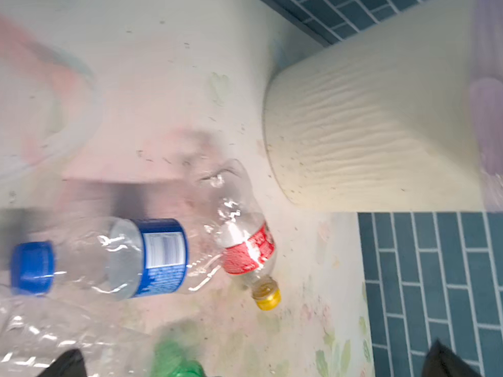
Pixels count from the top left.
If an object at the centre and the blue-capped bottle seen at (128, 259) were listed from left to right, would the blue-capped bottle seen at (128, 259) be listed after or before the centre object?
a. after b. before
b. before

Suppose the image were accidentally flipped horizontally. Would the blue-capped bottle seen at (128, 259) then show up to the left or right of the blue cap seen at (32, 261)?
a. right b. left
b. left

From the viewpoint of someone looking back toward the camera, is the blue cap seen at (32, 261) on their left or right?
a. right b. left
a. right

